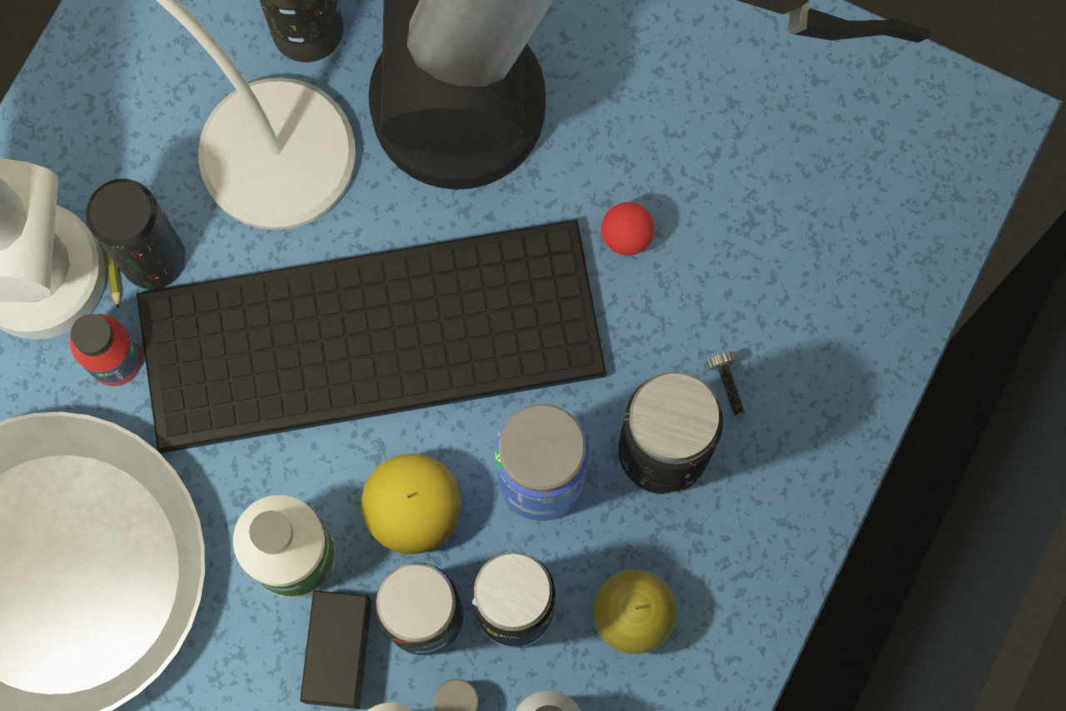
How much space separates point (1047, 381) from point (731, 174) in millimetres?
322

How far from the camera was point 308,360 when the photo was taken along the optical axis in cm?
159.6

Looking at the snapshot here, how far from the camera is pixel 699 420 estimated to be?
1.455 metres

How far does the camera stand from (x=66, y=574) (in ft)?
5.157

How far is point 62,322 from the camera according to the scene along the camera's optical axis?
1.588m

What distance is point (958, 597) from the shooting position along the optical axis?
1.391 metres

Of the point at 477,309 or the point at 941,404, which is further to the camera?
the point at 941,404

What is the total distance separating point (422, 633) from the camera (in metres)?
1.456

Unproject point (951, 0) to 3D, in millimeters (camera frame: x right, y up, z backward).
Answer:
(530, 450, -2559)

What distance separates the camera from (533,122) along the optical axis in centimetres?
162.0

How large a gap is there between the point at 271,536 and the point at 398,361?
0.720ft

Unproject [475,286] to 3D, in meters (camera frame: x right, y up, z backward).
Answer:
(-0.046, 0.055, -1.609)

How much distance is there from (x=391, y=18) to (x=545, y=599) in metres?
0.454

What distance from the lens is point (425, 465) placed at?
1.532 m

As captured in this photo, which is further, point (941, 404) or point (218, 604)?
point (941, 404)

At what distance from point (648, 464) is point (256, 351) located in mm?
337
